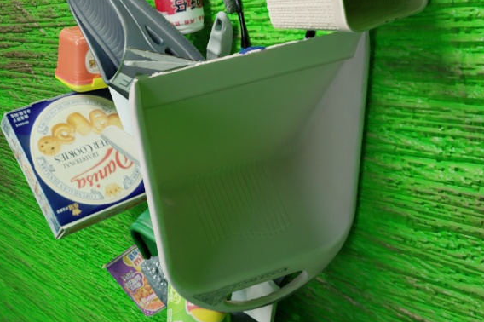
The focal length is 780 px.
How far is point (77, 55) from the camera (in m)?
1.05
